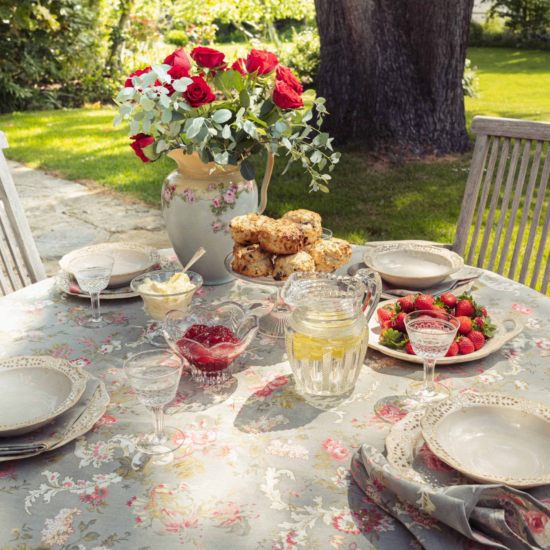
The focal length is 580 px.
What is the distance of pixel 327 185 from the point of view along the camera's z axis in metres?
5.93

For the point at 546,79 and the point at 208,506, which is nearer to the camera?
the point at 208,506

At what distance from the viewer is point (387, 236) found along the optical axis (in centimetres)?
480

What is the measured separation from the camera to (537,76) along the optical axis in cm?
1220

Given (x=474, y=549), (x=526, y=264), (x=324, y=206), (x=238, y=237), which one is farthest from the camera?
(x=324, y=206)

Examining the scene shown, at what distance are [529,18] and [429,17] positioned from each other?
12404 mm

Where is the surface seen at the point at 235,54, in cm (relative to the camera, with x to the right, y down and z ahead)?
(-16, -89, 234)

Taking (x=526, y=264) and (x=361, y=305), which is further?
(x=526, y=264)

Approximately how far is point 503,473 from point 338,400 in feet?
1.22

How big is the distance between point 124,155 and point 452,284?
6146 millimetres

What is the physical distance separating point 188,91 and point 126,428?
2.92 ft

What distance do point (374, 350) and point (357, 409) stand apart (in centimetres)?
28

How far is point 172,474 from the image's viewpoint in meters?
1.04

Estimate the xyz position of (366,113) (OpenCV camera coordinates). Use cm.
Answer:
(98, -174, 623)

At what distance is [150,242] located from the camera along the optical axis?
15.1 ft

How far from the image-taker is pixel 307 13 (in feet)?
43.1

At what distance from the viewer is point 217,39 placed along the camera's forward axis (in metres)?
17.2

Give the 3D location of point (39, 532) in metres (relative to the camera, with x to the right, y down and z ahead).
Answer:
(-0.37, 0.41, 0.92)

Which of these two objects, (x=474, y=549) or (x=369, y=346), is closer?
(x=474, y=549)

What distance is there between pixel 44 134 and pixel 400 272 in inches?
284

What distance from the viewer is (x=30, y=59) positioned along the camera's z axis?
9242 millimetres

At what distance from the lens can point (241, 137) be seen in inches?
66.1

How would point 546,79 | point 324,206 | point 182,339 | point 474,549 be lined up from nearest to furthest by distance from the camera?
point 474,549 < point 182,339 < point 324,206 < point 546,79
